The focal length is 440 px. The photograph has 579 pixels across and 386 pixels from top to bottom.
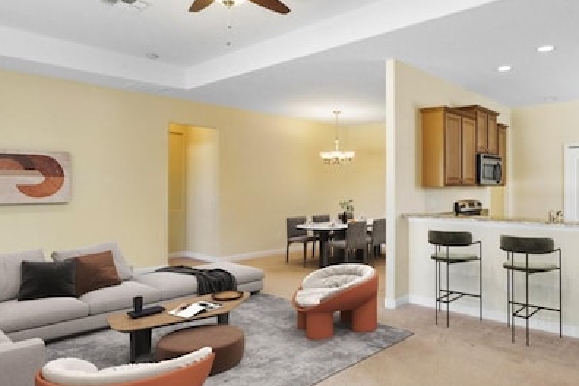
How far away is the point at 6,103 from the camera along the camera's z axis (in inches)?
233

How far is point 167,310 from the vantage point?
3813 millimetres

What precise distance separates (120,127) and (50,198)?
133 centimetres

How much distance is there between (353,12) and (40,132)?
4296mm

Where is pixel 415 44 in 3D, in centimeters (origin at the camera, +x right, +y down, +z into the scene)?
(127, -149, 424)

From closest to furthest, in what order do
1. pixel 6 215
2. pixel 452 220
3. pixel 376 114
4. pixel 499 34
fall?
pixel 499 34
pixel 452 220
pixel 6 215
pixel 376 114

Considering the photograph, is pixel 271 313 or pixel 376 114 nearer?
pixel 271 313

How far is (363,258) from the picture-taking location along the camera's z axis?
23.3 ft

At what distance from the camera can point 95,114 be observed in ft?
21.6

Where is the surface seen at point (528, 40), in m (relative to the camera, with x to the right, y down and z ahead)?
(2.32, -1.48, 3.95)

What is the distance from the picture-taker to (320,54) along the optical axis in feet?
15.5

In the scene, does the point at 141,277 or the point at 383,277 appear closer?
the point at 141,277

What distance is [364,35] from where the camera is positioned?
4.14 m

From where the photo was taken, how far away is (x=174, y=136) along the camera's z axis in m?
9.14

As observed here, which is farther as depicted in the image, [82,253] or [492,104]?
[492,104]

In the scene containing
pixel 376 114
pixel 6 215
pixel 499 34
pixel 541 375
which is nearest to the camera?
pixel 541 375

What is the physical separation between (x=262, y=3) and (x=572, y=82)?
4.43 meters

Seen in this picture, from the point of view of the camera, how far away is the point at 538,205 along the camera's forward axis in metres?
7.04

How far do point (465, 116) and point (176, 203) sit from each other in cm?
586

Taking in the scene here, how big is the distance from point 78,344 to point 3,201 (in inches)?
104

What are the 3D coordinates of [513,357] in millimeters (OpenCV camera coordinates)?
(1789, 1310, 3335)

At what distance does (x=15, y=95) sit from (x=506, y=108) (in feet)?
23.6

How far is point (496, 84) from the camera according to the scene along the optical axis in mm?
5657
